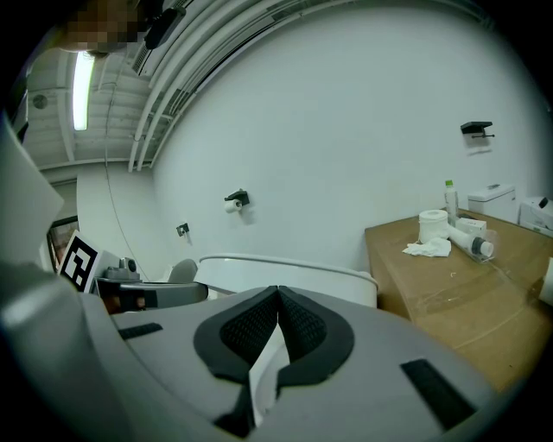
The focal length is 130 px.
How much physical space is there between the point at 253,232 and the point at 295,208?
396 millimetres

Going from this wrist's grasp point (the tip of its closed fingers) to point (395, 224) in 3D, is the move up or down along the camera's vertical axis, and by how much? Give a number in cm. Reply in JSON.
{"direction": "up", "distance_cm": 4.3}

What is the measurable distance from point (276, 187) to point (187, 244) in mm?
1534

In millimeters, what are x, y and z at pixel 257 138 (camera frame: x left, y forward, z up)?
(147, 831, 604)

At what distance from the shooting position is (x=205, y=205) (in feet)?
4.009

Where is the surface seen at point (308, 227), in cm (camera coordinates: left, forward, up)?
(-19.6, 80.5, -2.9)

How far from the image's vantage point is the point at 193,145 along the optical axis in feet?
3.788

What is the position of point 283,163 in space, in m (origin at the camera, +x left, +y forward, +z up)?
(-0.039, 0.790, 0.380)

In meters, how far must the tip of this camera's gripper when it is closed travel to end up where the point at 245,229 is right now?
0.965

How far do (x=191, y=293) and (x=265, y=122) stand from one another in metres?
1.021

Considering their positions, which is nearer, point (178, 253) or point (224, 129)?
point (224, 129)

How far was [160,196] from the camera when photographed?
181.5cm

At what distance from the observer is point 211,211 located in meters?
1.193

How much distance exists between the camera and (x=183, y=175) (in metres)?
1.331

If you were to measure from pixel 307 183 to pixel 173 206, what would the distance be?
6.260ft

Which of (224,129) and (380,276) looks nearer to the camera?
(380,276)

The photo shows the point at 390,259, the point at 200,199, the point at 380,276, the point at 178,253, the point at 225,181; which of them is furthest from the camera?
the point at 178,253

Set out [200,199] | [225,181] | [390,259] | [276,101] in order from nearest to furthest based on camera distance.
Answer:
1. [390,259]
2. [276,101]
3. [225,181]
4. [200,199]

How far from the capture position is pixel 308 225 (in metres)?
0.803

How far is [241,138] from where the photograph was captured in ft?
2.907

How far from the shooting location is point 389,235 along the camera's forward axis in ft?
1.513

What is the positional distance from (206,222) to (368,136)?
1.509 m

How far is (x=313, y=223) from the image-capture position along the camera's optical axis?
78.7 cm

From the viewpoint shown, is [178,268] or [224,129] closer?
[178,268]

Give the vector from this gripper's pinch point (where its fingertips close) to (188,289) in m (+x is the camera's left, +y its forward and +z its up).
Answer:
(0.102, 0.025, -0.029)

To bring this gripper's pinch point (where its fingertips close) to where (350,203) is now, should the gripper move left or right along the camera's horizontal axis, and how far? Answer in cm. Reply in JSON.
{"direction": "right", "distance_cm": 41.1}

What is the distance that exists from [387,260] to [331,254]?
0.464m
